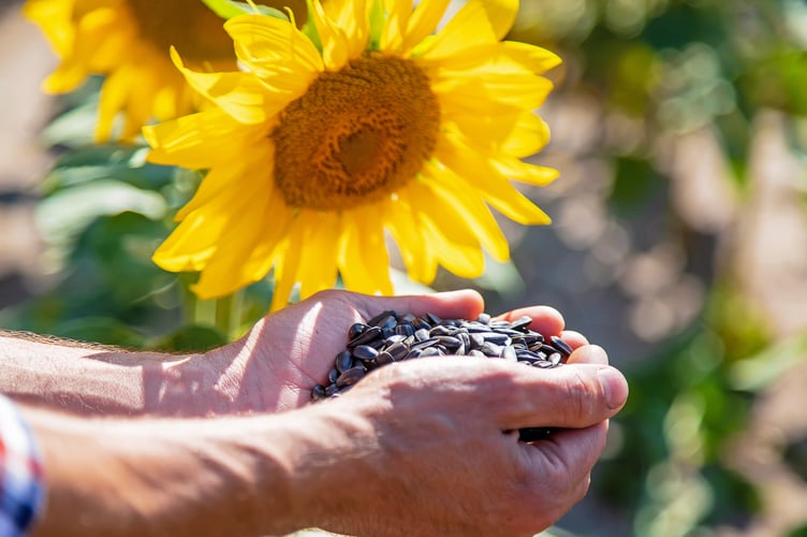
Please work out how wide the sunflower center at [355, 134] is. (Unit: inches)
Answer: 4.0 in.
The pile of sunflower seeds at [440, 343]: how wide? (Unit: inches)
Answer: 3.2 in.
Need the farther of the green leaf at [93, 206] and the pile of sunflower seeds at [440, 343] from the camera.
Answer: The green leaf.
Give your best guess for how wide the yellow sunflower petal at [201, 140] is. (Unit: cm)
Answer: 2.8 cm.
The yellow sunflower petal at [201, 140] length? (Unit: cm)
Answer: 6.1 cm.
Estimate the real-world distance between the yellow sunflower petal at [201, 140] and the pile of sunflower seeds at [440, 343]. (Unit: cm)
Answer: 16.8 cm.
